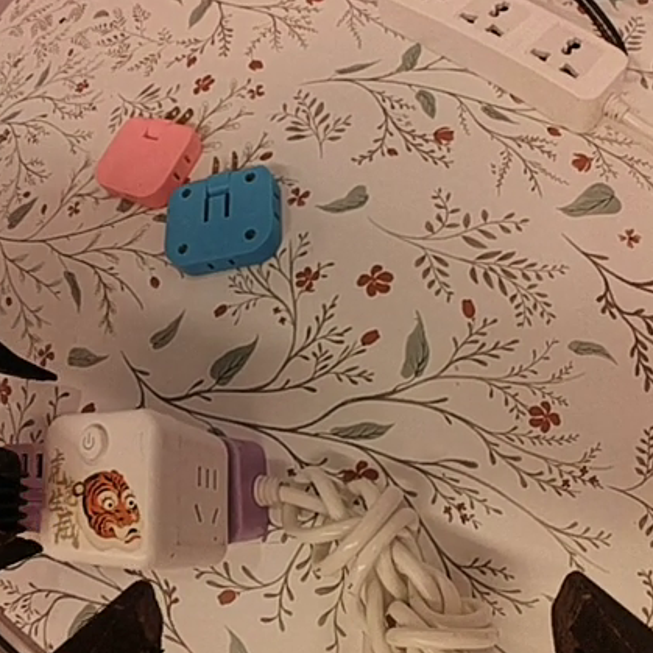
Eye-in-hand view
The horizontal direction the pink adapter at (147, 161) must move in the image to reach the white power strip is right.
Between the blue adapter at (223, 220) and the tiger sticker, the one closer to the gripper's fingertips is the tiger sticker.
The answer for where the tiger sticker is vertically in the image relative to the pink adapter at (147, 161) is down.
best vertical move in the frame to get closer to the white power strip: up
